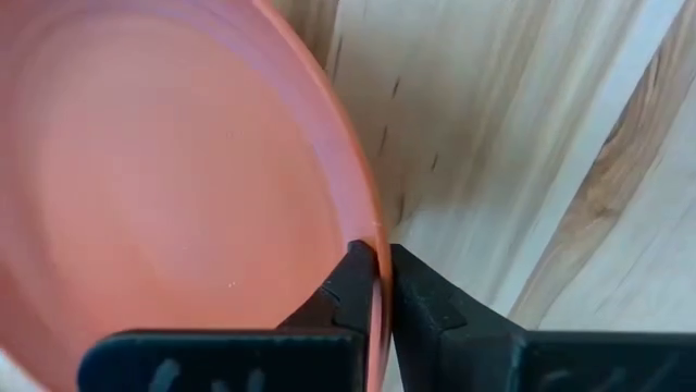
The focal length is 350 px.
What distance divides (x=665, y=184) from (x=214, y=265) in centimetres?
15.9

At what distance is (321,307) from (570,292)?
0.339 ft

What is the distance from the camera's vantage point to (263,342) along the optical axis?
0.035 metres

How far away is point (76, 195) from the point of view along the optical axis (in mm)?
152

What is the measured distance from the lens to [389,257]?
3.65 inches

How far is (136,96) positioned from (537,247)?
0.505ft

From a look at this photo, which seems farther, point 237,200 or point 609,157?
point 237,200

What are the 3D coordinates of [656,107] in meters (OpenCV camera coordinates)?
(0.086, -0.026, 0.098)

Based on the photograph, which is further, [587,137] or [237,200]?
[237,200]

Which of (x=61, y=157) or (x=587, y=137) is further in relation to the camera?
(x=61, y=157)

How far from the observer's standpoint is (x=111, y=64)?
12.7 centimetres

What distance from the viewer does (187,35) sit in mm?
115

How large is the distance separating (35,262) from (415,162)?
7.07 inches

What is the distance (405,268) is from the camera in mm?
87

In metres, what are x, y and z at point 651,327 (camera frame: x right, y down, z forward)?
(0.107, 0.045, 0.124)

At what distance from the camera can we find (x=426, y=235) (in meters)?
0.128

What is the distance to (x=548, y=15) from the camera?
0.095 m

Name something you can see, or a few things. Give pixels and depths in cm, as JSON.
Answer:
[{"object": "orange-red plate", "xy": [163, 186], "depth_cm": 14.0}]
